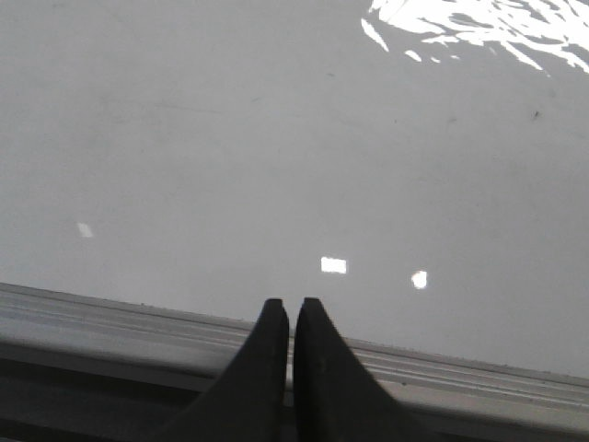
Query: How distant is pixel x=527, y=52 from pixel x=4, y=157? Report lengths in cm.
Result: That's roughly 20.3 cm.
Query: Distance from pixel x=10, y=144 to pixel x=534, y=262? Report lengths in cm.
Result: Close to 20.2 cm.
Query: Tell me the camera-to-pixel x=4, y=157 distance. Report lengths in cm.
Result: 17.4 cm from the camera.
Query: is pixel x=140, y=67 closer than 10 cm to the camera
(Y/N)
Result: N
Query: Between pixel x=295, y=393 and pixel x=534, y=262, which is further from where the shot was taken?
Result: That's pixel x=534, y=262.
